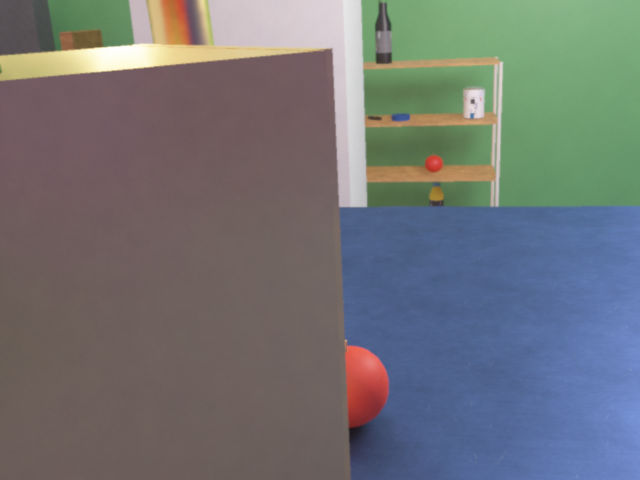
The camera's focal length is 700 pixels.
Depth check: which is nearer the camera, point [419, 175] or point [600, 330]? Point [600, 330]
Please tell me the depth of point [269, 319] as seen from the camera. About 430 millimetres
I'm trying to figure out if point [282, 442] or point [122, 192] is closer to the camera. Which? Point [122, 192]
